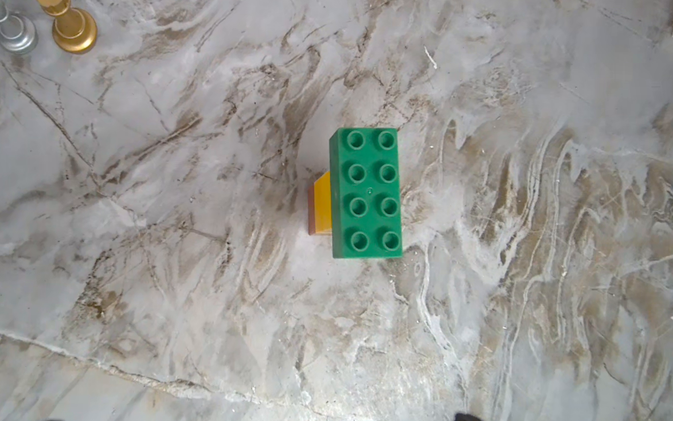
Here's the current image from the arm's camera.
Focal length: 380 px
### What distance is the surface at <609, 214> from the camera at? Measure in millimeters. No need to be exact. Return JSON.
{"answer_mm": 343}

### How much distance separates the camera from the gold figurine @ <66, 19>? Measure in millimeters. No need to be exact. Return JSON.
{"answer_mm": 218}

### How far apart are the table @ <133, 338> and the orange-brown brick @ <316, 219> in real space, point to point? Measure in millimeters. No need to be exact. Return JSON.
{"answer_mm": 141}

